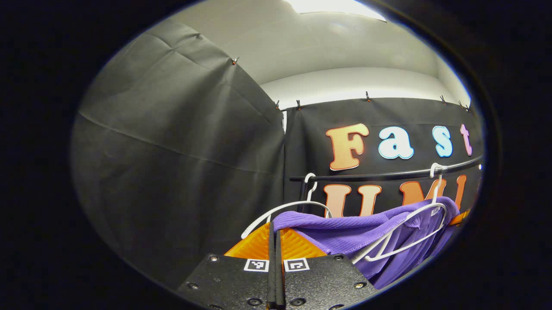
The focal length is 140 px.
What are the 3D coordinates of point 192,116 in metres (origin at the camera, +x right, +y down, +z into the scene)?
(-0.279, -0.153, 0.384)

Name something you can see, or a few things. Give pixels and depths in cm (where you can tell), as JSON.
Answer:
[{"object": "purple garment", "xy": [345, 232]}, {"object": "dark rail", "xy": [379, 176], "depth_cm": 21.9}, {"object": "empty hanger", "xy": [286, 206]}]

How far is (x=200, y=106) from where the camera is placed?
1.341ft

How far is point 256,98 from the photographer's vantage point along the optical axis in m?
0.746

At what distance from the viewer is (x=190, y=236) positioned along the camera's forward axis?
1.016 ft

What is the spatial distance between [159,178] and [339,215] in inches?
32.43

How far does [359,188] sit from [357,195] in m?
0.042

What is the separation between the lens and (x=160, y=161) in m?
0.284

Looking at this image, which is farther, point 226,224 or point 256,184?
point 256,184

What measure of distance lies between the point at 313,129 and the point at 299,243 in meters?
0.895

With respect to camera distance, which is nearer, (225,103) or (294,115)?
(225,103)

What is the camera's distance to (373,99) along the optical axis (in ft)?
2.285

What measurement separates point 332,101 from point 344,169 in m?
0.582

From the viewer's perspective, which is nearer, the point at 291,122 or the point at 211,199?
the point at 211,199

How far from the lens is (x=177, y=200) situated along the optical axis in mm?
310

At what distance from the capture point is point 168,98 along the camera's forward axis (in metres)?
0.297

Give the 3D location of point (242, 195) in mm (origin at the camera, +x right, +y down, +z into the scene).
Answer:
(-141, 186, 551)

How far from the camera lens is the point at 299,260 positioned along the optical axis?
0.062 meters
